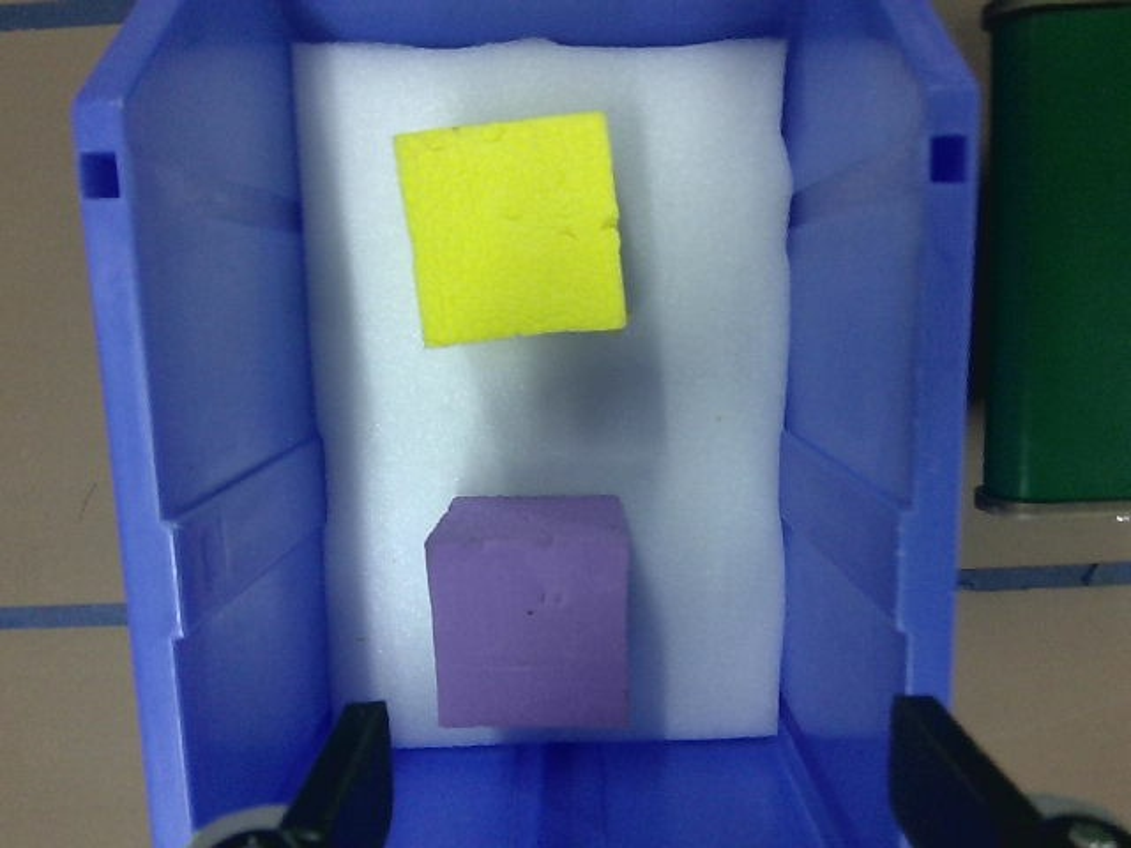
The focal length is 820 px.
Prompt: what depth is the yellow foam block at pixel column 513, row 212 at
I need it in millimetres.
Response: The depth is 224 millimetres.

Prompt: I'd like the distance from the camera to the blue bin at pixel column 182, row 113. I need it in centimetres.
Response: Its depth is about 19.8 centimetres.

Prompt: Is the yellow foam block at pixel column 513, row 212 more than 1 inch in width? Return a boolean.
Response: True

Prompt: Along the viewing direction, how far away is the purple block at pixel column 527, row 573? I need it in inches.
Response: It's about 9.3 inches away.

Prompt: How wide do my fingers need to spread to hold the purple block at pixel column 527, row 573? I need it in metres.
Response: Around 0.056 metres across.

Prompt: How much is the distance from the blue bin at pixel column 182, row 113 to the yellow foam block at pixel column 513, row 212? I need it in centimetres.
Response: Roughly 8.4 centimetres in a straight line.

